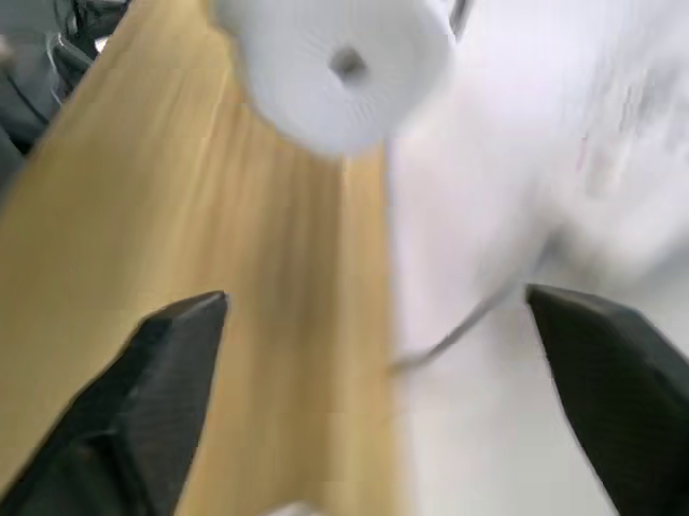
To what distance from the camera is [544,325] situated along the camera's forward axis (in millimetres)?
94

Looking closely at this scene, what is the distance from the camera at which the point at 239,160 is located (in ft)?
1.208

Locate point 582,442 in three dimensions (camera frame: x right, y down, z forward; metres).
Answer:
(0.046, 0.035, 0.081)

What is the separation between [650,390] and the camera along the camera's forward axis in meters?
0.063

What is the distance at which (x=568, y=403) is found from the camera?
3.33 inches

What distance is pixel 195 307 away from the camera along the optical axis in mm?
85

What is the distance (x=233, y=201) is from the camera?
0.343 m

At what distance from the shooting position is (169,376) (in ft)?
0.224

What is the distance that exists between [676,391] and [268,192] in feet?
1.115

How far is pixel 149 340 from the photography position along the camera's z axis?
0.230 ft

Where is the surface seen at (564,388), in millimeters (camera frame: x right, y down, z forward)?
(46, 26, 86)

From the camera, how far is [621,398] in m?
0.068

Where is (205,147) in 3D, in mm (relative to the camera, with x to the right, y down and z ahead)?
(-119, -97, 355)
